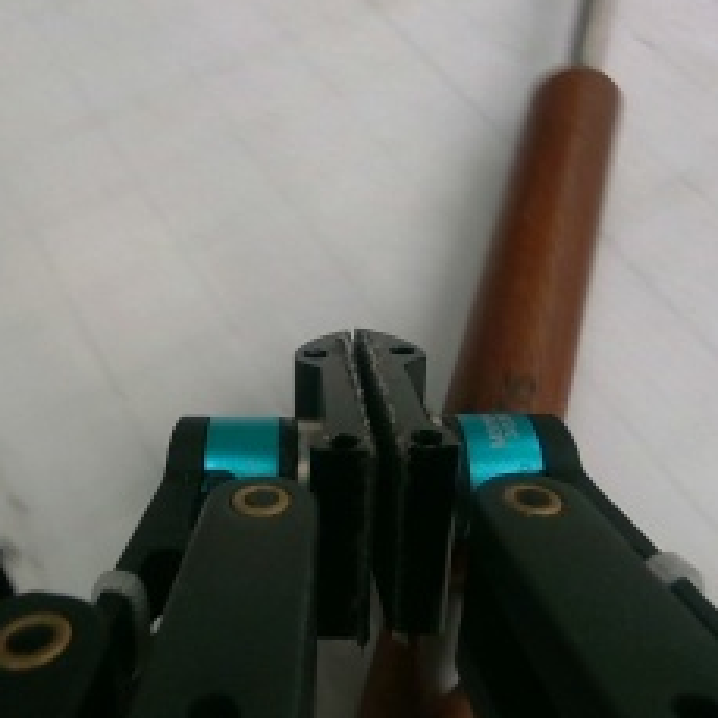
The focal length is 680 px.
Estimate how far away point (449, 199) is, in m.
0.139
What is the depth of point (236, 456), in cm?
8.1
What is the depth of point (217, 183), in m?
0.141
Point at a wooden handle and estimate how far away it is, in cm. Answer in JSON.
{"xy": [540, 255], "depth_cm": 12.0}
